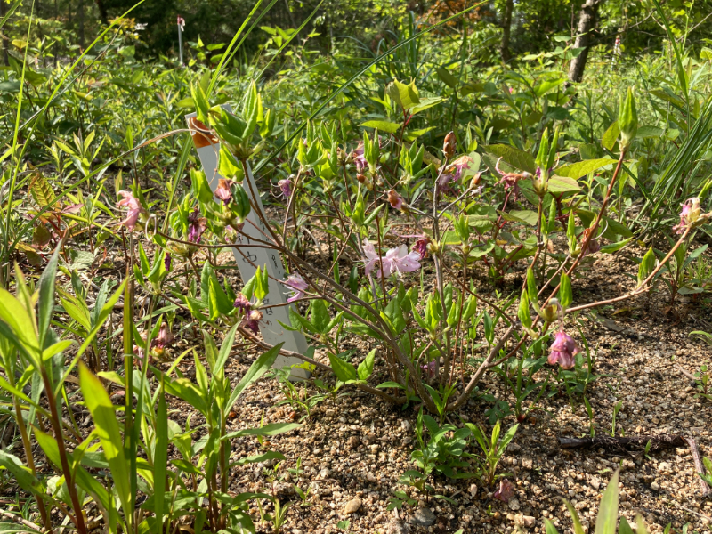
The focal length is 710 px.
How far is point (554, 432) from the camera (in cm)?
52.9
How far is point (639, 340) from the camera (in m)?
0.628
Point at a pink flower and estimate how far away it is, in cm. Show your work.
Pixel: (391, 260)
Edges: (365, 258), (419, 262)
Apparent size = sqrt((419 - 365)^2 + (262 - 258)^2) = 54 px
Real size: about 4.0 cm
Distance = focal length * real size / apparent size = 710 * 4.0 / 54 = 52.6 cm
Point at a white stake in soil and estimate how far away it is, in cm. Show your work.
Pixel: (255, 258)
Edges: (194, 114), (303, 376)
Apparent size = sqrt((303 - 194)^2 + (376 - 114)^2) = 284 px
Real size: about 22.4 cm
Distance = focal length * real size / apparent size = 710 * 22.4 / 284 = 56.0 cm
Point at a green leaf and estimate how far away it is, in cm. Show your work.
Pixel: (106, 431)
Edges: (83, 365), (127, 505)
Apparent size = sqrt((127 - 83)^2 + (505 - 365)^2) = 147 px
Real size: about 6.8 cm
Distance = focal length * real size / apparent size = 710 * 6.8 / 147 = 32.8 cm
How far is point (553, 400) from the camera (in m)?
0.562
